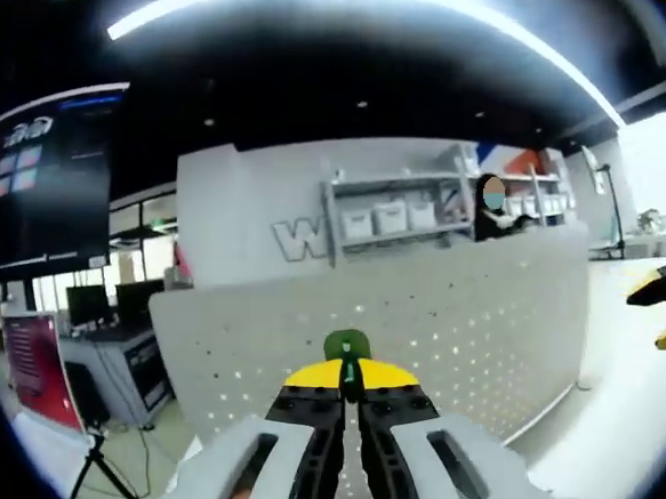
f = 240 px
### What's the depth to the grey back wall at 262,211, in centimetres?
263.7 centimetres

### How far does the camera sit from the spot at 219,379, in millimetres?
200 millimetres

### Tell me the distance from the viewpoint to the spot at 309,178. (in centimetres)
272.6 centimetres

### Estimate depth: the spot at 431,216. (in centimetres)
221.6 centimetres

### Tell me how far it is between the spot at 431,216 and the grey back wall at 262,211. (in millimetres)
1807 millimetres

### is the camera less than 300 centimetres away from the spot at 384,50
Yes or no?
yes

